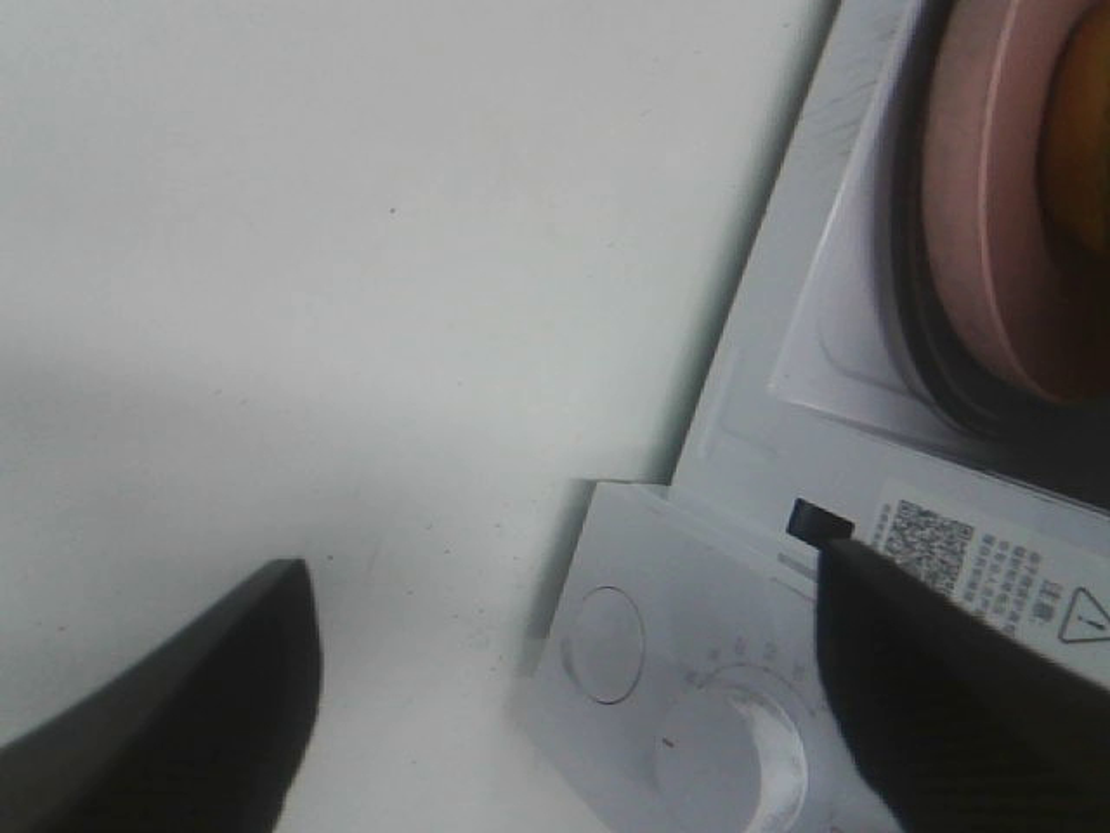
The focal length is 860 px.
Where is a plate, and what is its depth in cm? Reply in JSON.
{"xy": [980, 209], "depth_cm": 25.7}
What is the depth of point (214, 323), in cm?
22.2
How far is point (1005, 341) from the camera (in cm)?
29.0
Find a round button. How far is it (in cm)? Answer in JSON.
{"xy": [606, 641], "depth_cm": 27.7}
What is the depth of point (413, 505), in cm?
27.3
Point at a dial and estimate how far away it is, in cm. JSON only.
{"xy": [729, 750], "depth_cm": 21.9}
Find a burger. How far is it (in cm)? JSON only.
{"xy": [1086, 139], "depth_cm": 30.3}
